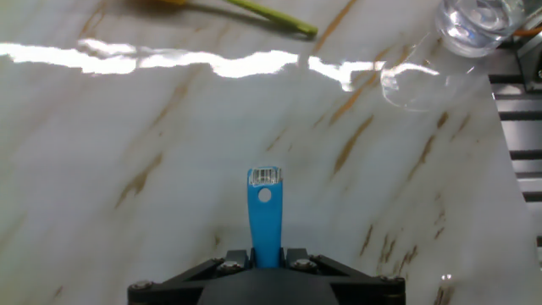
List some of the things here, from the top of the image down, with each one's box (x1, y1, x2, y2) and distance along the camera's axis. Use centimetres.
- clear glass: [435, 0, 526, 58], 35.8 cm
- clear glass: [380, 30, 486, 112], 36.7 cm

